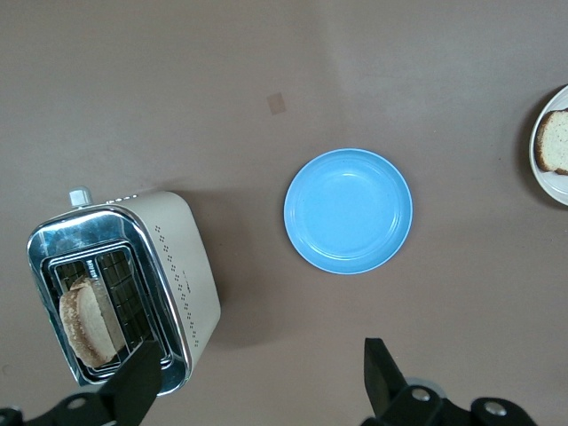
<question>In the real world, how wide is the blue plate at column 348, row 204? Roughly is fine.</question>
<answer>20 cm</answer>
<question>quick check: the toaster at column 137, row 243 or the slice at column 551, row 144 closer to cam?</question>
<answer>the toaster</answer>
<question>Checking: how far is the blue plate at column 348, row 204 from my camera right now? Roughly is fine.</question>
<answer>55 cm</answer>
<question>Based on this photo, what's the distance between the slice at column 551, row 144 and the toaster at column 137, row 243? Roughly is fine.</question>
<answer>60 cm</answer>
